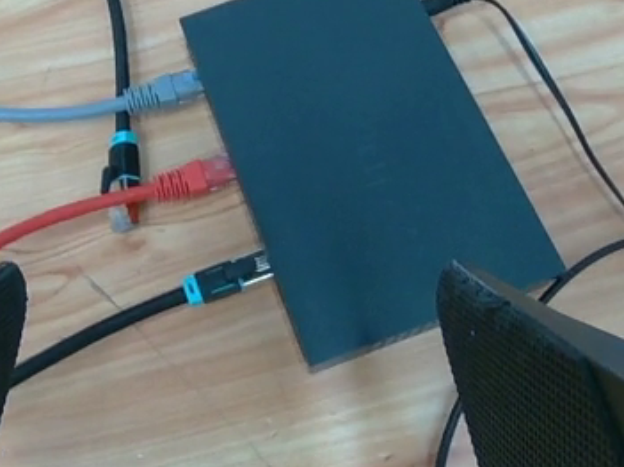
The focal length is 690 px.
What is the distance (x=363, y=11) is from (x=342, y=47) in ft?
0.065

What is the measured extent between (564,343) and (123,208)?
211 millimetres

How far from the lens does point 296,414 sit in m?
0.267

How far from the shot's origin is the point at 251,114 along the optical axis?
27.7 cm

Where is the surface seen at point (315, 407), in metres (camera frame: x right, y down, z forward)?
(0.001, 0.066, 0.267)

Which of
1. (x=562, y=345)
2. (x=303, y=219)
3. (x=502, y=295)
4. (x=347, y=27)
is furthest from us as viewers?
(x=347, y=27)

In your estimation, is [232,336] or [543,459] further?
[232,336]

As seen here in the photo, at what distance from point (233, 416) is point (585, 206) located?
0.164 meters

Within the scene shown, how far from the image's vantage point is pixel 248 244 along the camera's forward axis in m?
0.287

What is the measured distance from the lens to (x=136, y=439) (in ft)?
0.864

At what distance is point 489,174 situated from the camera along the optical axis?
270 millimetres

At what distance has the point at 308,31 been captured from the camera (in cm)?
28.8

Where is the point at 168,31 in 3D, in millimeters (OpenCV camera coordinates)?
(-69, -97, 318)

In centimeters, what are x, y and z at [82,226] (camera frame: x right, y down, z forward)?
(-9.9, -0.3, 28.9)

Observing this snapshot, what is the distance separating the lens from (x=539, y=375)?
0.108 meters

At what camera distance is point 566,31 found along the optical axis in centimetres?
31.7

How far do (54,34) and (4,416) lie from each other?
178 millimetres

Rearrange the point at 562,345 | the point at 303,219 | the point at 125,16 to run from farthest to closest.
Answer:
the point at 125,16, the point at 303,219, the point at 562,345

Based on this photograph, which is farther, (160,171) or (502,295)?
(160,171)

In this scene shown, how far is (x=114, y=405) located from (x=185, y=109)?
0.131 meters

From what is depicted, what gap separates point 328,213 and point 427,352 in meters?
0.066

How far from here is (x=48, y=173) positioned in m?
0.297

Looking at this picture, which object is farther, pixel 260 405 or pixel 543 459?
pixel 260 405
